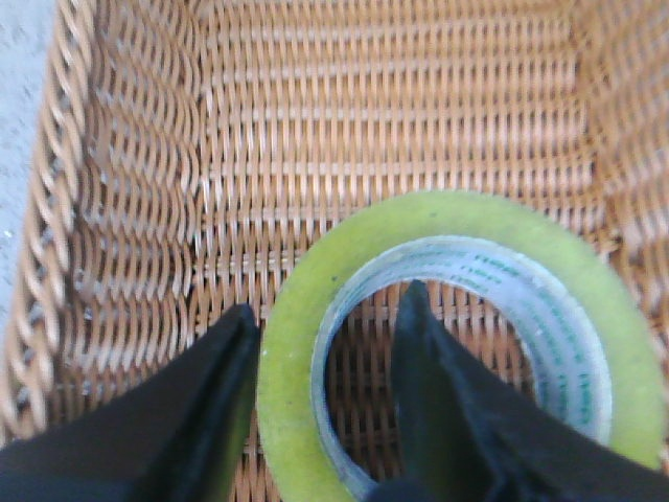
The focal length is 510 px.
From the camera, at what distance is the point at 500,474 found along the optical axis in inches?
2.91

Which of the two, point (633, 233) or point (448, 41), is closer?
point (633, 233)

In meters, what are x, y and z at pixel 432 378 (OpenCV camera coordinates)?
(0.019, 0.030, 0.103)

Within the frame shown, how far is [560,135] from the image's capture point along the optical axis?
224 millimetres

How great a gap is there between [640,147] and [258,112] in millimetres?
157

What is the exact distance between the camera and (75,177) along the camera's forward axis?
0.163 metres

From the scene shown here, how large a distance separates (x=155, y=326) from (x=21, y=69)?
155 mm

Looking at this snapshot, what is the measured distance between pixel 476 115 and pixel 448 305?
87mm

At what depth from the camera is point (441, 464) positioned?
96mm

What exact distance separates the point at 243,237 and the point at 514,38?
156 millimetres

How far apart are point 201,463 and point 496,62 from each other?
214mm

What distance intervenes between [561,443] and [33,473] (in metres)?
0.069

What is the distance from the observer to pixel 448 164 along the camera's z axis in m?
0.222

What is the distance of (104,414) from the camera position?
75 mm

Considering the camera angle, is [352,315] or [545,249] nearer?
[545,249]

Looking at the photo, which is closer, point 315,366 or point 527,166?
point 315,366

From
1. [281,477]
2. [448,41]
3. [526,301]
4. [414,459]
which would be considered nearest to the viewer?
[414,459]

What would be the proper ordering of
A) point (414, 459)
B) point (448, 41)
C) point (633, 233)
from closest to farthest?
point (414, 459), point (633, 233), point (448, 41)

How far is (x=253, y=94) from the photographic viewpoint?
23.4 centimetres

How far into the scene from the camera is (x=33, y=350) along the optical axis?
144 mm

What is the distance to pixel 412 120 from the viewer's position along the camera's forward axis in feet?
0.753

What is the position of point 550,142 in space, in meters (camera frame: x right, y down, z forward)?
(0.093, -0.037, 0.223)

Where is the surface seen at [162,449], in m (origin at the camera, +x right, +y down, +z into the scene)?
(-0.023, 0.029, 0.067)
